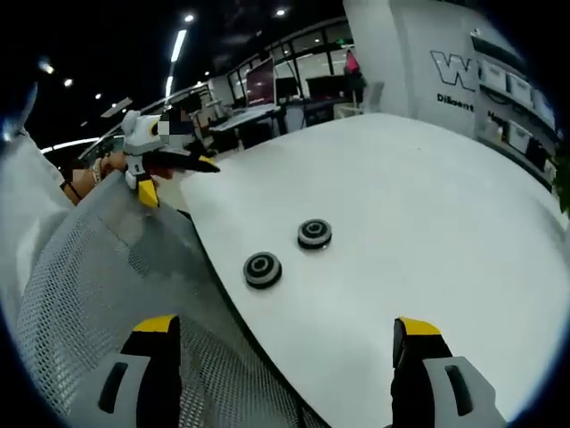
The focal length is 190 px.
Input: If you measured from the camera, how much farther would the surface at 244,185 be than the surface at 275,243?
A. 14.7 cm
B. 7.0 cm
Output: A
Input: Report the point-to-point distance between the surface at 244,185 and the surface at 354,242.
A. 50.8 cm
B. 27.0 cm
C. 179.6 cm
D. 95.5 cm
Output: B
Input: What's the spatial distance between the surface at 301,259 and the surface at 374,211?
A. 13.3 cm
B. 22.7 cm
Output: A
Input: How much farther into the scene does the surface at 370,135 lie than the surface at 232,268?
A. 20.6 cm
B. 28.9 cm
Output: B
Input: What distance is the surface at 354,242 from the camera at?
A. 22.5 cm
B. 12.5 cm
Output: A
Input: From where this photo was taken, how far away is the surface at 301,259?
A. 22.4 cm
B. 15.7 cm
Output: A
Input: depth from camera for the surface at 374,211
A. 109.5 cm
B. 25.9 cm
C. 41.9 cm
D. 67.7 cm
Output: B
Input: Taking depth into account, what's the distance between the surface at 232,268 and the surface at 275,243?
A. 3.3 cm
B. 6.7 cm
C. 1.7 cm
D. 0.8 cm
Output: B
